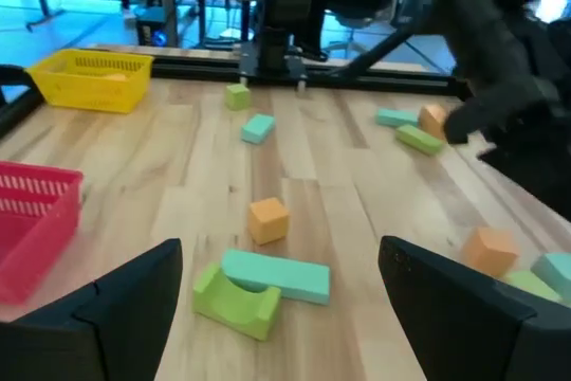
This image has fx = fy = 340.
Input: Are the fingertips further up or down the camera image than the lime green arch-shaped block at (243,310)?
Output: up
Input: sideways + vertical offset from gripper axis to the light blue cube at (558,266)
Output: right by 25.2cm and down by 10.0cm
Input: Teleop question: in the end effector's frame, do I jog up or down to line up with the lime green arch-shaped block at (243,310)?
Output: down
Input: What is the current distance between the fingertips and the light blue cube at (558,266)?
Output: roughly 31.1cm
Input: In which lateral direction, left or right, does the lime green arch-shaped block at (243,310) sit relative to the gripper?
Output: left
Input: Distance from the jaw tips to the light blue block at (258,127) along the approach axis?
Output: roughly 38.4cm
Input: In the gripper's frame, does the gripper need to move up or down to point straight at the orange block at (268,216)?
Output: down
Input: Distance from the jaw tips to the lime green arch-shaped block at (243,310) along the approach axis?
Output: roughly 11.8cm
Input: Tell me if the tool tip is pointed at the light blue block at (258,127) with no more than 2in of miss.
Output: yes
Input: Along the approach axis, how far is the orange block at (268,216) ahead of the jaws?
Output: roughly 19.3cm
